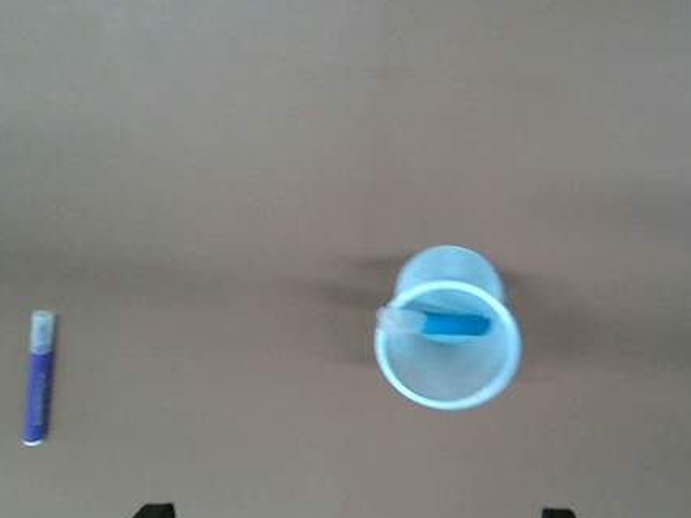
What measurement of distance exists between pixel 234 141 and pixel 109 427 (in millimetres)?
287

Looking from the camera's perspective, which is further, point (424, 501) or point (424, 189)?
point (424, 501)

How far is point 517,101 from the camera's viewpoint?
17.07 inches

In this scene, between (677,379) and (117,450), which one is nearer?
(677,379)

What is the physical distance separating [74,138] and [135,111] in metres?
0.055

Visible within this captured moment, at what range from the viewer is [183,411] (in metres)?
0.551

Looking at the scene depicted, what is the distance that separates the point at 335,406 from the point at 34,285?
271 millimetres

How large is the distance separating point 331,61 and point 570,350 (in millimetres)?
285

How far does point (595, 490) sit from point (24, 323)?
51.2 cm

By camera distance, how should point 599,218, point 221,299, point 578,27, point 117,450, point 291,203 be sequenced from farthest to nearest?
point 117,450 > point 221,299 > point 291,203 > point 599,218 > point 578,27

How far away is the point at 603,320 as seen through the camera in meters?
0.466

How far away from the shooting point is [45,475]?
1.955 ft

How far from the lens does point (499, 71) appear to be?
43.1cm

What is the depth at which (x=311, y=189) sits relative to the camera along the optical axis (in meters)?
0.477

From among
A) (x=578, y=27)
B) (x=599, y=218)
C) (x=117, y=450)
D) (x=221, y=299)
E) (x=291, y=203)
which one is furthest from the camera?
(x=117, y=450)

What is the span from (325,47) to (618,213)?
24.3cm

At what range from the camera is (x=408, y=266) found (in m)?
0.473

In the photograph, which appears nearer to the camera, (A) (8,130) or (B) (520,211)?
(B) (520,211)

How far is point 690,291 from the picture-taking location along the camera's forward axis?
0.448 meters

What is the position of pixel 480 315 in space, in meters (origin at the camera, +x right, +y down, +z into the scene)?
(0.105, 0.044, 0.471)

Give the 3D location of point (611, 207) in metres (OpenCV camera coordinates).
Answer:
(0.196, -0.039, 0.441)

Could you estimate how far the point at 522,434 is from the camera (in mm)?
504

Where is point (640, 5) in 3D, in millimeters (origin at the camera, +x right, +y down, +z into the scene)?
(197, -169, 404)
